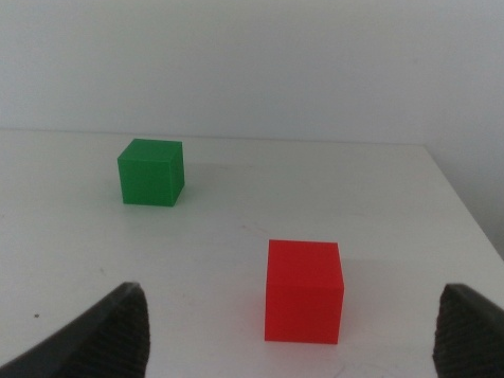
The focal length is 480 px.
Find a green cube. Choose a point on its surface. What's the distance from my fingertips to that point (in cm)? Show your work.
Where the fingertips would meet: pixel (297, 315), depth ≈ 11.9 cm
Green cube: pixel (151, 173), depth ≈ 46.8 cm
Forward = object depth - fingertip depth = 46.8 - 11.9 = 34.9 cm
Right of the fingertips ≈ -12.3 cm
Down from the fingertips ≈ -4.6 cm
Straight-line distance = sqrt(forward^2 + right^2 + down^2) = sqrt(34.9^2 + (-12.3)^2 + (-4.6)^2) = 37.3 cm
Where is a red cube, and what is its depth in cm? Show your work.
Pixel: (303, 290)
Edges: (302, 342), (307, 242)
Size in pixels = sqrt((307 - 302)^2 + (342 - 242)^2) = 100 px
Physical size ≈ 6.9 cm
Distance = focal length * physical size / size in pixels = 480 * 6.9 / 100 = 33.1 cm
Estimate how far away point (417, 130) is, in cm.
64.4
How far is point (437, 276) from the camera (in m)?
0.405
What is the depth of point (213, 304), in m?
0.360
